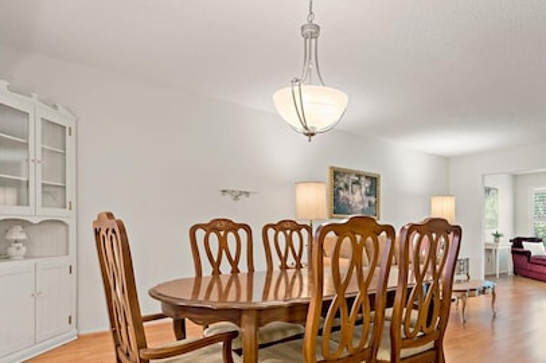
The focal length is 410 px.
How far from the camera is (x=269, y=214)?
517 cm

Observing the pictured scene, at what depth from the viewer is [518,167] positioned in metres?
6.78

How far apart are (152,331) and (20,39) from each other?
8.98 feet

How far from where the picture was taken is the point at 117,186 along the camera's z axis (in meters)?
4.07

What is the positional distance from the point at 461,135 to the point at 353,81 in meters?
2.99

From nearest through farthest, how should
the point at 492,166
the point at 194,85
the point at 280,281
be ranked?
the point at 280,281 → the point at 194,85 → the point at 492,166

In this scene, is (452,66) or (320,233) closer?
(320,233)

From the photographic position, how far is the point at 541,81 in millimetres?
3873

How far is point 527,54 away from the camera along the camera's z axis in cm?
332

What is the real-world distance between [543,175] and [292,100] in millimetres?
8625

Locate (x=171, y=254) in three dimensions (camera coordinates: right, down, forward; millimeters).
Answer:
(-1065, 788, 4368)

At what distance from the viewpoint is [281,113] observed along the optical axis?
2.63 meters

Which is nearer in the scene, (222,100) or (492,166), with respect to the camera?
(222,100)

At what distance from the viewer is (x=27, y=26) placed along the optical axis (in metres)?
3.23

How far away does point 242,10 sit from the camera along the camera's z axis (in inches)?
112

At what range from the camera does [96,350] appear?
3.38m

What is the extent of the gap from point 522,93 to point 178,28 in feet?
11.5

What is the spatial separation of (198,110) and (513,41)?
3105 mm

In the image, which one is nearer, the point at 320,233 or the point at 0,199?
the point at 320,233

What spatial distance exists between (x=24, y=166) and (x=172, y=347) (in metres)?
2.50

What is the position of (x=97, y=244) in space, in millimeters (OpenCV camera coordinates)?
(-755, 277, 1815)

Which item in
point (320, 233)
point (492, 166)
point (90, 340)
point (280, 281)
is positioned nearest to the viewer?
point (320, 233)

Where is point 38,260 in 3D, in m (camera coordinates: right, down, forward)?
(-1.84, 0.63, 3.34)
